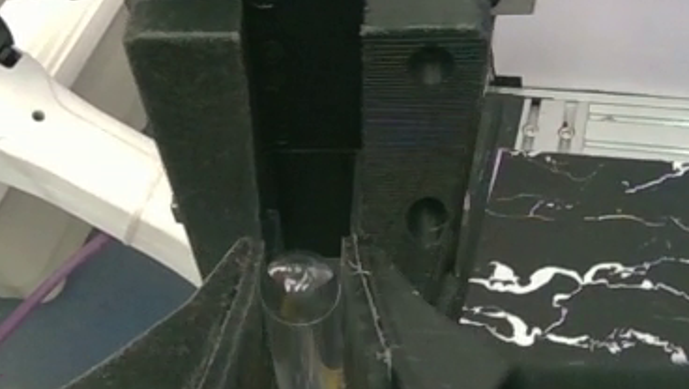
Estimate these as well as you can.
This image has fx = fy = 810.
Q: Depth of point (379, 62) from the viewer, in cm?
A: 14.0 cm
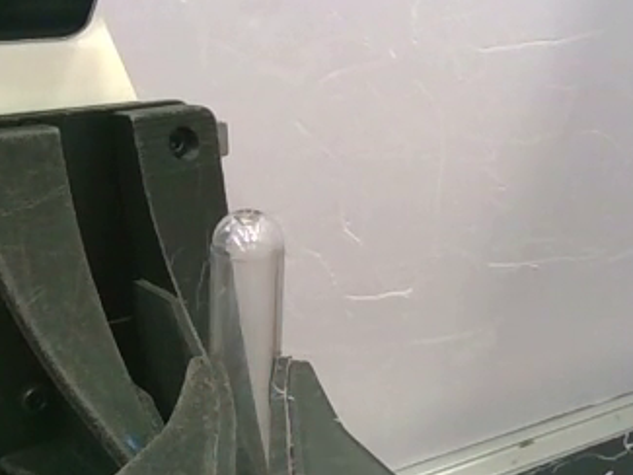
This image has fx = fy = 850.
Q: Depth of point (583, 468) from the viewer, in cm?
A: 69.7 cm
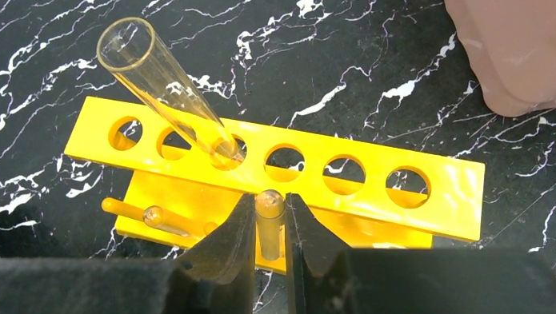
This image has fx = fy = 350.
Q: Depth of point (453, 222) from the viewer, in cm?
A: 16.2 cm
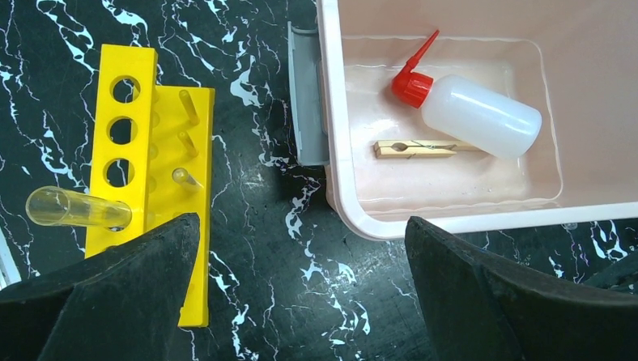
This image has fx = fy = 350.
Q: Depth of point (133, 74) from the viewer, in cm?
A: 25.9 cm
